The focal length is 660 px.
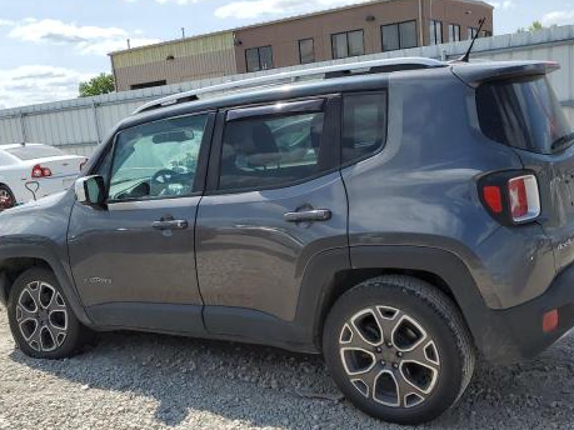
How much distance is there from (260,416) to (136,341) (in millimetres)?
1780

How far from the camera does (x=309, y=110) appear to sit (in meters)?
3.77

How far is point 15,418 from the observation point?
3.94 metres

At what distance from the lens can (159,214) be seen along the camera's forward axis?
167 inches

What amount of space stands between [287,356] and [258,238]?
1.20m

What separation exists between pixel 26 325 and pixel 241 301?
2.08m

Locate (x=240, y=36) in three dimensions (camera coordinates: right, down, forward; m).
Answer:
(-2.65, -10.19, 38.57)

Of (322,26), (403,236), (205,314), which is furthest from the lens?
(322,26)

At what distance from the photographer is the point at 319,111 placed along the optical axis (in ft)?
12.2

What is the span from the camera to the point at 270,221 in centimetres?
375

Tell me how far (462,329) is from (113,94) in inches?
693

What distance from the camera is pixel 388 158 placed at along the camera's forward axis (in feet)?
11.4

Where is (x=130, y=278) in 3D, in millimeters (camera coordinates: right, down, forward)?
(-1045, 422, 4420)

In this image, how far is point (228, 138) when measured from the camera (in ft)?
13.4

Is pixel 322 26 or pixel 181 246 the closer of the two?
pixel 181 246

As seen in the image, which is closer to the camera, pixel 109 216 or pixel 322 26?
pixel 109 216

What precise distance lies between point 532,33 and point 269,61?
85.4 feet

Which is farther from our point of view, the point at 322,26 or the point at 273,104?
the point at 322,26

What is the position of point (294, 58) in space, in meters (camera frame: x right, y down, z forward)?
(0.41, -8.76, 37.65)

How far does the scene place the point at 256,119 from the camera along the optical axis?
3973 millimetres

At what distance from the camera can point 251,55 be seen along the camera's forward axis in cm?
3871

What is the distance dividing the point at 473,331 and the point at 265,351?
6.10 ft

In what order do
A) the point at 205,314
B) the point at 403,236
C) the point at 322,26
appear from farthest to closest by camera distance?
the point at 322,26
the point at 205,314
the point at 403,236
